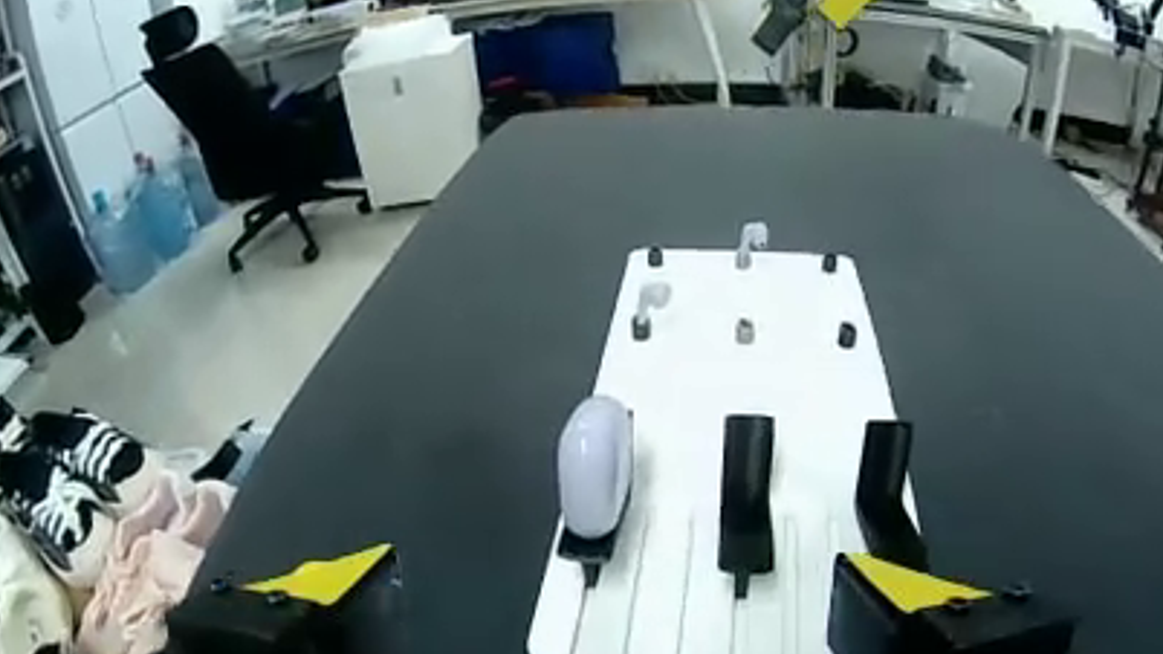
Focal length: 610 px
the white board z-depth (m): 0.22
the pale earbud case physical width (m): 0.03
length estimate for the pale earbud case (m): 0.06
